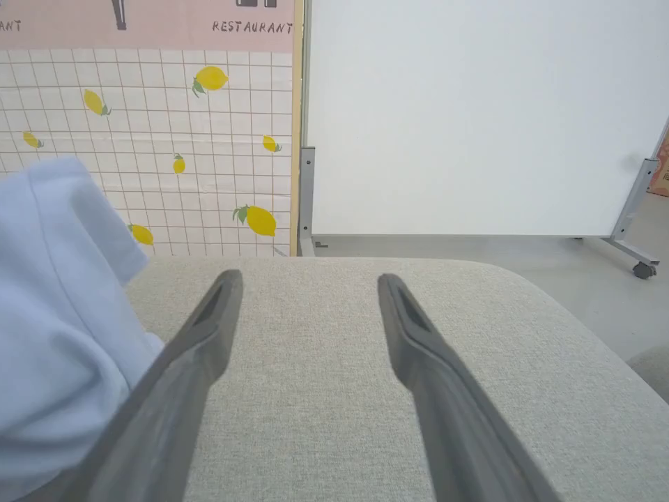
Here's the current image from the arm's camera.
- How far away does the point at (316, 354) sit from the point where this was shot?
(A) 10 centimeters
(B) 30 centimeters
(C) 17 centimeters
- B
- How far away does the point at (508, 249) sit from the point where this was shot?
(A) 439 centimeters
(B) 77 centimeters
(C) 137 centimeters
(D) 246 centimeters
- C
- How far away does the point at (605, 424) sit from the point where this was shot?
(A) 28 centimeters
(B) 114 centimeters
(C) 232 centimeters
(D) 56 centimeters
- A
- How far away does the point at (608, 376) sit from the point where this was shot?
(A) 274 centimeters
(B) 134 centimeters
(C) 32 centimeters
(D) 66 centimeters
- C
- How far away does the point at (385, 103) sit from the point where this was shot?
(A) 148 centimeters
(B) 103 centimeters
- B
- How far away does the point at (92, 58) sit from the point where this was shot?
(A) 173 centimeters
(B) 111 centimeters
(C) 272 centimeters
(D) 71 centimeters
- D
